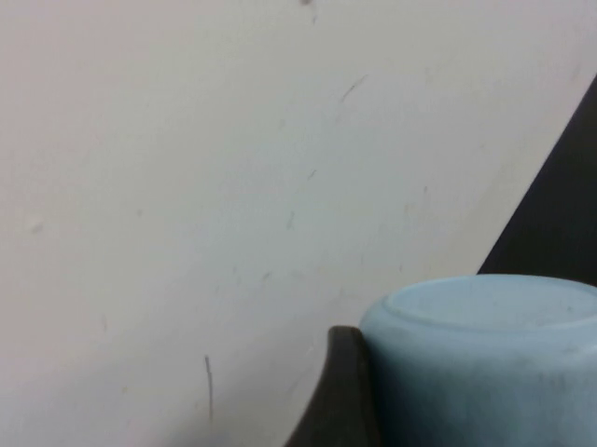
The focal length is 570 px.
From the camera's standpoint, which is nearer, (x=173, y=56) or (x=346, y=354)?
(x=346, y=354)

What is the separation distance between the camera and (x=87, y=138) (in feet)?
0.580

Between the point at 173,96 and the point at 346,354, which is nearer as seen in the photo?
the point at 346,354

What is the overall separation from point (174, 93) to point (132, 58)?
0.061 feet

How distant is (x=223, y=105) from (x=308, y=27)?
54 mm

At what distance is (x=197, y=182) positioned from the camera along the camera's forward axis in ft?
0.685

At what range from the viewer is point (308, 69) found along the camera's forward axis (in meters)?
0.237

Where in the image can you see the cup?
[485, 364]

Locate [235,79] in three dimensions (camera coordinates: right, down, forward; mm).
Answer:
(-24, -56, 212)

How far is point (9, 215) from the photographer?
0.541ft

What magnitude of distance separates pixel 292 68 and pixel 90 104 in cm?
8.7

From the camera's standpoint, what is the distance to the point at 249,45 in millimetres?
214

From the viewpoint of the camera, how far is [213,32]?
202 millimetres

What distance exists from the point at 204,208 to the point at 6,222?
2.73 inches

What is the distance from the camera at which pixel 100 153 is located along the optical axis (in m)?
0.180

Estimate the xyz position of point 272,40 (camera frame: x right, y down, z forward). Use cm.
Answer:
(-1.1, -7.3, 22.1)

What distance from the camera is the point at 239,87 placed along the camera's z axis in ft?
0.701

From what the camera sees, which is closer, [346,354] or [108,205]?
[346,354]
